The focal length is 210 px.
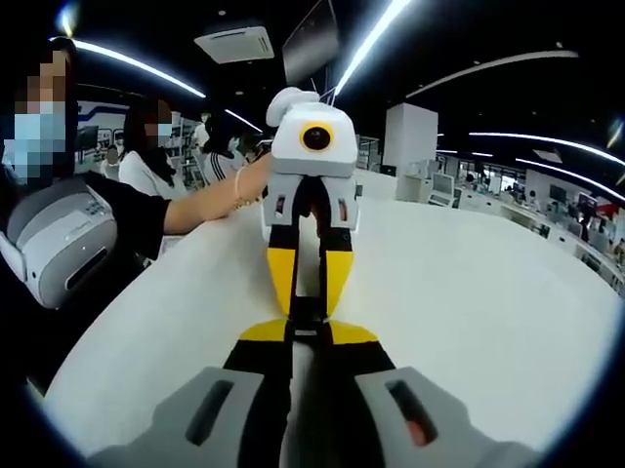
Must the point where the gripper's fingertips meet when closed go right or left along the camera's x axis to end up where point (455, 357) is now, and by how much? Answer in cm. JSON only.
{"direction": "right", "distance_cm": 9.7}

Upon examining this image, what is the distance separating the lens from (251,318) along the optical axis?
15.0cm

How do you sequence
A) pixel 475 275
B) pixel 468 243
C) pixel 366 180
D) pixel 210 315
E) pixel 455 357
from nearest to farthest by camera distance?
pixel 455 357, pixel 210 315, pixel 475 275, pixel 468 243, pixel 366 180

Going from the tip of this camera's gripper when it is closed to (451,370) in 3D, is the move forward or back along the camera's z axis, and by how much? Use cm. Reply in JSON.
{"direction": "back", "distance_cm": 3.2}

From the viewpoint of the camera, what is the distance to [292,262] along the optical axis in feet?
0.511

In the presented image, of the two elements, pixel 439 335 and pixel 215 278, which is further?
pixel 215 278

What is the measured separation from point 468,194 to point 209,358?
3273 mm

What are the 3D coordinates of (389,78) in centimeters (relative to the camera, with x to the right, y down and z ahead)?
(156.5, -316.1, 307.8)

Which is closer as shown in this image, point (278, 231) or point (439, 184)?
point (278, 231)

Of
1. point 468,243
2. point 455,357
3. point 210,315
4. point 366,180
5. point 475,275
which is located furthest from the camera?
point 366,180

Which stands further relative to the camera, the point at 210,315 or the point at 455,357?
the point at 210,315

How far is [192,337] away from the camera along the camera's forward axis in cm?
12.2

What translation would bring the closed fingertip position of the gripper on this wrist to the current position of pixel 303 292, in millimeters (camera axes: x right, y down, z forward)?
(-19, -2, 58)

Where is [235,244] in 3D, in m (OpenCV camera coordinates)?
(-0.105, 0.014, 0.272)

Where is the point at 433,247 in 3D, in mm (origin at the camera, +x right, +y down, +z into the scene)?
(195, 21, 292)

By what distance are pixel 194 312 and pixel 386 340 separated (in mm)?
156

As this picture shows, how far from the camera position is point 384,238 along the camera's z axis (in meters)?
0.316

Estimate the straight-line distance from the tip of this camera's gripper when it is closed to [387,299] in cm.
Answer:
7.5

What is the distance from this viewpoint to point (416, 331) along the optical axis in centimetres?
13.6

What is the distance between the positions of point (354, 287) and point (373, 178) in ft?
7.142

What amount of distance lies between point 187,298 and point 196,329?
42 mm

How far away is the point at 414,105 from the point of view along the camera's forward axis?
382.7 centimetres

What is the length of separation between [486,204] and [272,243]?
299.3cm

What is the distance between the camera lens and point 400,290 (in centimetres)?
18.8

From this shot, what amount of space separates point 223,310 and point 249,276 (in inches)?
2.19

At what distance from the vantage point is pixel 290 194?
0.161 m

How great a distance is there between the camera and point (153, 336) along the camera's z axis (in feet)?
0.361
